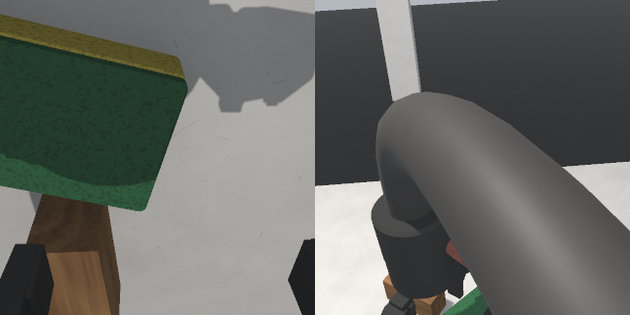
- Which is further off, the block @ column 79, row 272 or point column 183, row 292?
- Point column 183, row 292.
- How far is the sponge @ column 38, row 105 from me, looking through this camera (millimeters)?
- 120 mm.
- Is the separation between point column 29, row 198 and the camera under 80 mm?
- No.
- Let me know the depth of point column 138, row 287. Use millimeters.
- 228 mm.
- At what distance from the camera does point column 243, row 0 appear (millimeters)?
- 132 mm.
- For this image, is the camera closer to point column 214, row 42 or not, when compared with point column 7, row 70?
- No.
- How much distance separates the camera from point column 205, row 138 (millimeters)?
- 165 mm.
